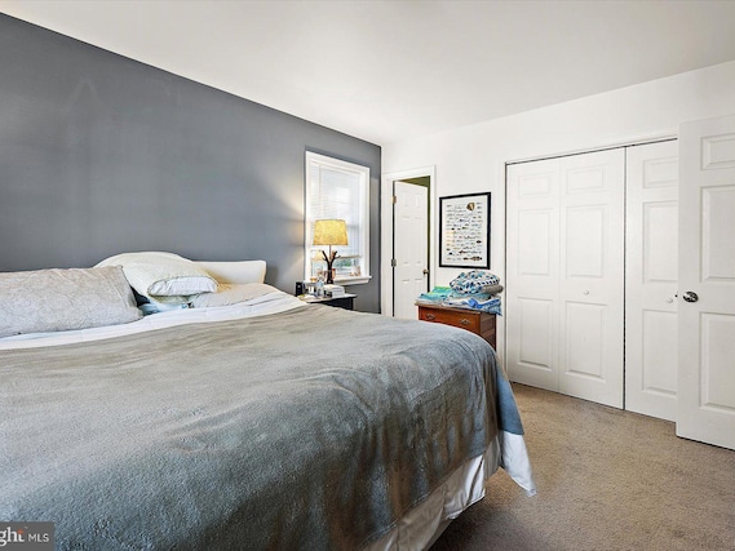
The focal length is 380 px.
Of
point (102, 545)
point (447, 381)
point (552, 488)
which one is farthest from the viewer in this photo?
point (552, 488)

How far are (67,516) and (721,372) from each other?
3.30 m

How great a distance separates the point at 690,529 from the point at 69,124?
395 centimetres

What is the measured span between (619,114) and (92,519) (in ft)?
12.5

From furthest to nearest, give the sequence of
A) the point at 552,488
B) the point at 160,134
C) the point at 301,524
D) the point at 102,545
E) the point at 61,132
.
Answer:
the point at 160,134 → the point at 61,132 → the point at 552,488 → the point at 301,524 → the point at 102,545

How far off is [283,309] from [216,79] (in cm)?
189

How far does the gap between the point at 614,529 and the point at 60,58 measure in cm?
391

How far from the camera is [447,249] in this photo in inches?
163

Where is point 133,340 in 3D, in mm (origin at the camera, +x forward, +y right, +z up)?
(1622, -965, -268)

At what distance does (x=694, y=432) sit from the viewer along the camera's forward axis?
8.16 ft

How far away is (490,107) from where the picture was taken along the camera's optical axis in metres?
3.42

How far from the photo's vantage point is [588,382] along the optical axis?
10.6 feet

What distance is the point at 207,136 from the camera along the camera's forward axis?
122 inches

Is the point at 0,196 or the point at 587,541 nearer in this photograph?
the point at 587,541

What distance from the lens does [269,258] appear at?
3560 millimetres

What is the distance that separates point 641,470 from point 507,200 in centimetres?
241

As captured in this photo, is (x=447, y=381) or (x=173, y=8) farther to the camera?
(x=173, y=8)

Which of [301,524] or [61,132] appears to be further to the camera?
[61,132]

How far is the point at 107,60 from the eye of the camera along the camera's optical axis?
258cm

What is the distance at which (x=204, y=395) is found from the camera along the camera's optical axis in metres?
1.01

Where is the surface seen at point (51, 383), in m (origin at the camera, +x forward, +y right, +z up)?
(1.07, -0.85, -0.29)

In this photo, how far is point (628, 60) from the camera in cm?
254

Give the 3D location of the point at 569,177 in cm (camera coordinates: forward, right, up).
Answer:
(330, 176, 86)
